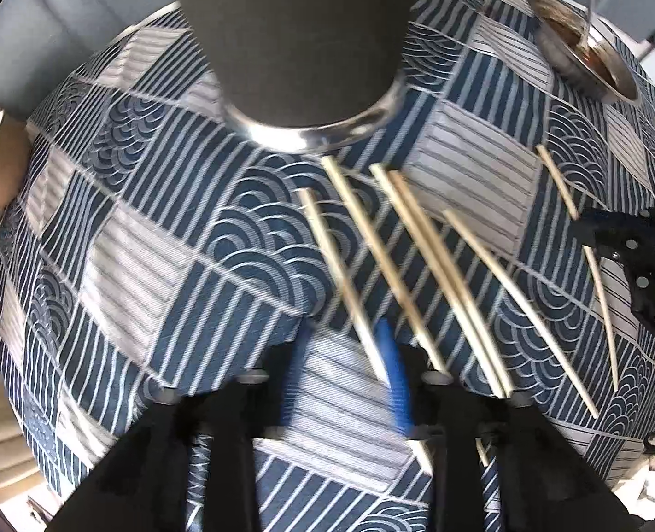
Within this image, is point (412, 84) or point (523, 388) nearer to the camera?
point (523, 388)

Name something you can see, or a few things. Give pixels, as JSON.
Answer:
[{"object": "tall dark holder", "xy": [307, 46]}]

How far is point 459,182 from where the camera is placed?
120mm

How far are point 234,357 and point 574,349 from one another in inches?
6.80

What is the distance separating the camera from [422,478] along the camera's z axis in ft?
0.340

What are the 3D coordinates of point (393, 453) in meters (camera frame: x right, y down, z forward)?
(0.029, 0.086, 0.107)

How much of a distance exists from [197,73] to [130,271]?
129 millimetres

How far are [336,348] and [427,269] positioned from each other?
0.167 ft

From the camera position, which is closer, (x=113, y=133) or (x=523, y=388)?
(x=523, y=388)

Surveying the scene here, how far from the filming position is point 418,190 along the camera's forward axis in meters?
0.121

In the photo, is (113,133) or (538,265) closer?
(538,265)

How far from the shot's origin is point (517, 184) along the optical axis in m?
0.117

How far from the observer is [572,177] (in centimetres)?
11.5

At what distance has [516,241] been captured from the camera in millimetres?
114

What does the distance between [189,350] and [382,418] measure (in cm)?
9.2

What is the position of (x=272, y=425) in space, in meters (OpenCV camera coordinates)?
(-0.016, 0.045, 0.070)

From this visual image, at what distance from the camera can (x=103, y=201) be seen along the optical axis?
0.435ft

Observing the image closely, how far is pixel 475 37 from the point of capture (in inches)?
5.12
